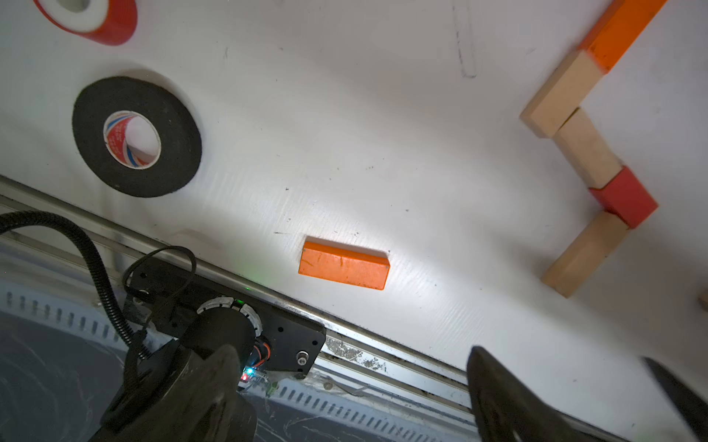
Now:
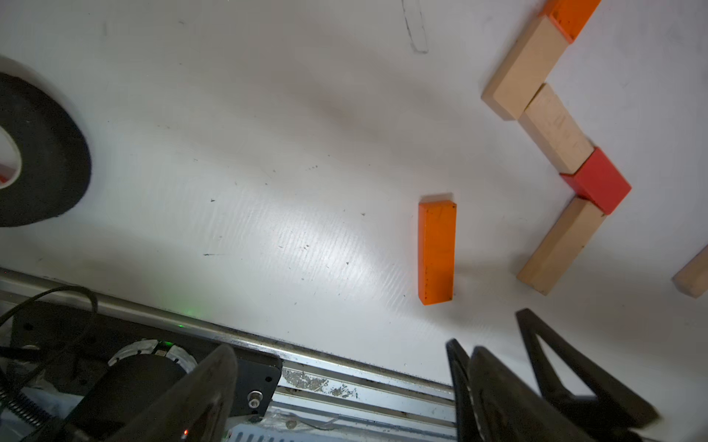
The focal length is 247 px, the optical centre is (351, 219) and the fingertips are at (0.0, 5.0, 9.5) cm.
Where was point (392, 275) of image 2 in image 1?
[426, 265]
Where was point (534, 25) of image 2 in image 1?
[572, 58]
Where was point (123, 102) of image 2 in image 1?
[231, 108]
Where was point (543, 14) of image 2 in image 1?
[581, 48]
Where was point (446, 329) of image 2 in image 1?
[470, 321]
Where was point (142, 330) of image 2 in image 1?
[222, 289]
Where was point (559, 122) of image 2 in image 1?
[590, 142]
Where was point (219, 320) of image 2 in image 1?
[279, 288]
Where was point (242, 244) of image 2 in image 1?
[305, 226]
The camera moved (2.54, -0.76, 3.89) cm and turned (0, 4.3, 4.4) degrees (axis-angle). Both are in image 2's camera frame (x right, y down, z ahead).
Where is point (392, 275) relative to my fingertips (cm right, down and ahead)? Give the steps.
In image 1: (426, 265)
Lens distortion: small
With the camera's turn undone = (426, 265) rotated by (0, -4.3, -4.4) degrees = (409, 259)
Disparity in x = 409 - 392 = 17 px
Pixels from centre = 409 - 351 = 58 px
Depth = (focal length * move right - pixels from centre * move ahead) / disparity = (247 * 2.54 - 58 * 3.89) / 17 = (627.38 - 225.62) / 17 = 401.76 / 17 = 23.6 cm
Right of the camera ≈ 3.9 cm
Down from the camera ≈ 5.0 cm
From the fingertips = (right, down, depth) - fingertips = (3.9, 5.0, 23.6) - (0.0, 5.0, 9.5) = (3.9, 0.0, 14.1) cm
Between the fingers? no
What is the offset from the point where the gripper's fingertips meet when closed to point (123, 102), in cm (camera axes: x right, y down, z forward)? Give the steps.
In image 1: (231, 108)
Lens distortion: small
With the camera's turn undone = (231, 108) rotated by (0, -4.3, -4.4) degrees = (199, 114)
Disparity in x = 199 - 123 = 76 px
Pixels from centre = 199 - 351 = -152 px
Depth = (focal length * move right - pixels from centre * move ahead) / disparity = (247 * 2.54 - (-152) * 3.89) / 76 = (627.38 - (-591.28)) / 76 = 1218.66 / 76 = 16.0 cm
Right of the camera ≈ -14.8 cm
Down from the camera ≈ -7.2 cm
From the fingertips = (right, down, depth) - fingertips = (-14.8, -7.2, 16.0) - (0.0, 5.0, 9.5) = (-14.8, -12.2, 6.5) cm
Between the fingers? no
